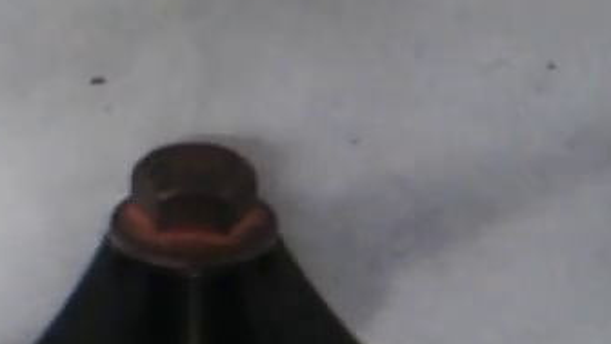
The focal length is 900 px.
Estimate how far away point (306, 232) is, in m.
0.12
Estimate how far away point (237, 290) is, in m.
0.10
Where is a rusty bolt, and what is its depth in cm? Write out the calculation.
Pixel: (191, 219)
Edge pixels: (117, 209), (270, 209)
Apparent size = 270 - 117 = 153 px
True size ~ 1.8 cm
Depth = focal length * true size / apparent size = 900 * 1.8 / 153 = 10.6 cm
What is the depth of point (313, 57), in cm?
11.1
